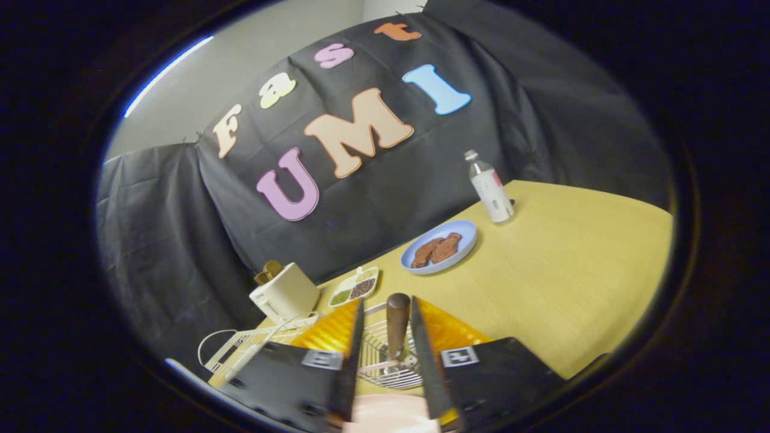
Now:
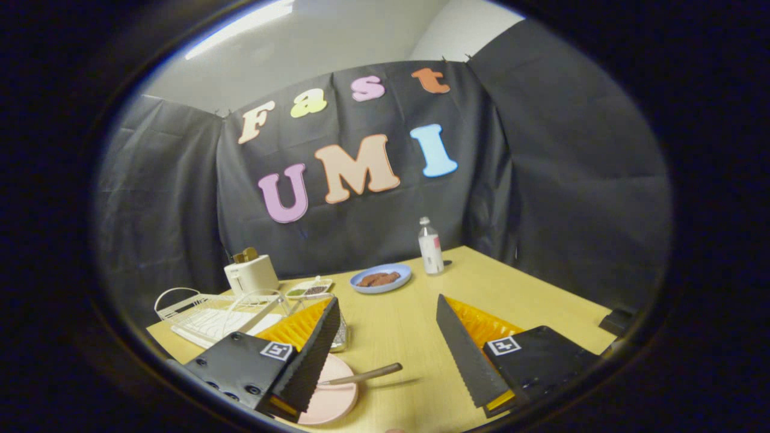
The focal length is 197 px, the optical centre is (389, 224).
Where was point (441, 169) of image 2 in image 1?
[454, 103]
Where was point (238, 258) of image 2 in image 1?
[261, 278]
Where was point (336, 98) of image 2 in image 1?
[304, 74]
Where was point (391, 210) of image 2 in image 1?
[417, 165]
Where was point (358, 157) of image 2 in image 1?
[354, 118]
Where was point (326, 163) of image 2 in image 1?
[321, 137]
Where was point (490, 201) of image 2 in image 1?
[521, 129]
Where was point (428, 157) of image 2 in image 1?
[434, 96]
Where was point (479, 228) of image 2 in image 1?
[521, 157]
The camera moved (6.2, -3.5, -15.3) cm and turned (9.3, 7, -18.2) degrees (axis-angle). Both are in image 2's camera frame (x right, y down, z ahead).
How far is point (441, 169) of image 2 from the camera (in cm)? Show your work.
In image 1: (454, 103)
Lens distortion: too large to triangulate
Depth ≈ 84.7 cm
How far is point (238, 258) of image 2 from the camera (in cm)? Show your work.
In image 1: (261, 278)
Lens distortion: too large to triangulate
Depth ≈ 57.9 cm
